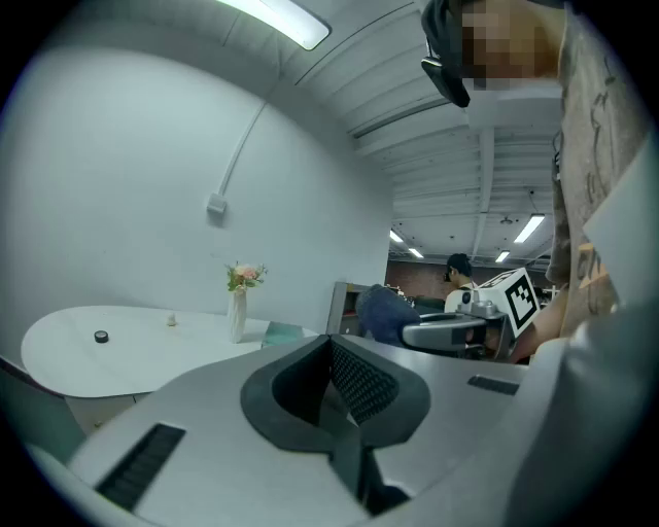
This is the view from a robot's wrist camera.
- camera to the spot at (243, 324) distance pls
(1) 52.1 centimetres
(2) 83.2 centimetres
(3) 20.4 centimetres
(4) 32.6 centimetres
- (1)
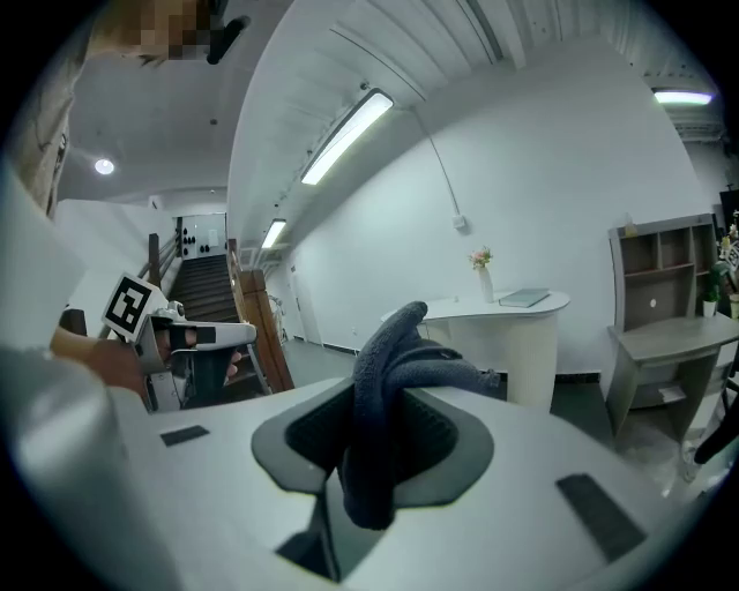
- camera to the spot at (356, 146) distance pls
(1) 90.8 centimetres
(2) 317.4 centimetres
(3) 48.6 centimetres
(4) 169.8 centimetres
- (4)
